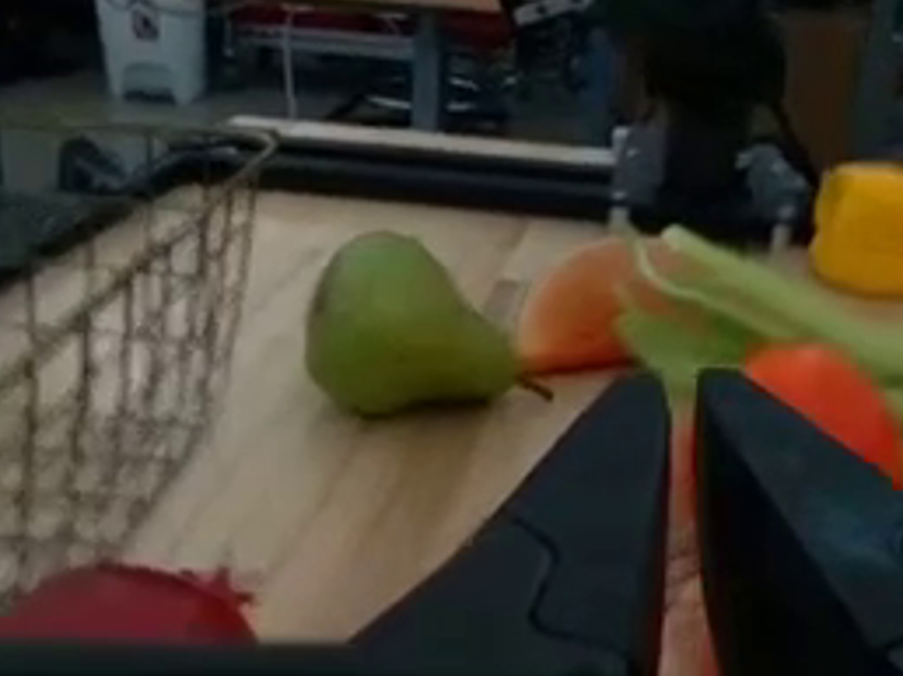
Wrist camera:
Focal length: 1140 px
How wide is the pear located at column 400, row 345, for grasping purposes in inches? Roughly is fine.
roughly 3 in
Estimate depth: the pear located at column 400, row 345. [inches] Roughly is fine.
roughly 19 in
